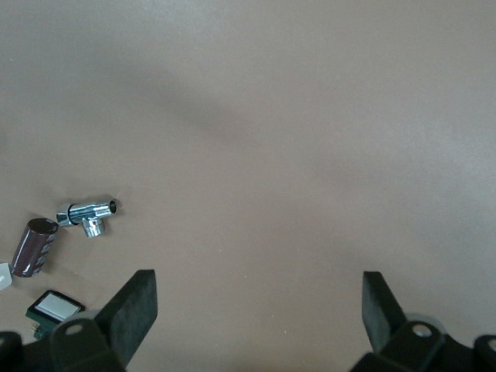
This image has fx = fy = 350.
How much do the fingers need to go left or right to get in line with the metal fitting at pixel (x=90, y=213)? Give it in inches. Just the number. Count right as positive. -7.7
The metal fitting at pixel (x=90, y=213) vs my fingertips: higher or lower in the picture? higher
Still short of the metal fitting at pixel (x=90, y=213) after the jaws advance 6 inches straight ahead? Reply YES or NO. YES
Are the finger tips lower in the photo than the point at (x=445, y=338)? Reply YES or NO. NO
